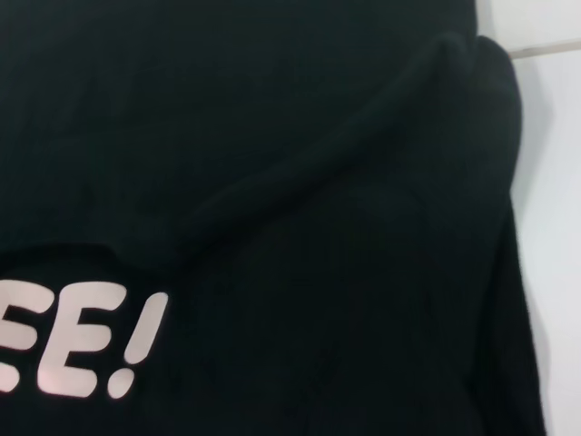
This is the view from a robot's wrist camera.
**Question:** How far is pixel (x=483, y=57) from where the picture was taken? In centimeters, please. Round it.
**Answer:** 25 centimeters

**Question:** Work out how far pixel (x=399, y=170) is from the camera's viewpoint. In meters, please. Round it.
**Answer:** 0.25 meters

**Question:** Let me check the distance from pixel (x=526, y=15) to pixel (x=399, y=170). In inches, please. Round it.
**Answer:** 4 inches

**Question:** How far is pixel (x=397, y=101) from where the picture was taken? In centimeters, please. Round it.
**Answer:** 24 centimeters

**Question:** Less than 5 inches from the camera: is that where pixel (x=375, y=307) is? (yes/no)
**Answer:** No

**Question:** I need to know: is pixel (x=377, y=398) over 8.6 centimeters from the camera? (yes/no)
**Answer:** Yes

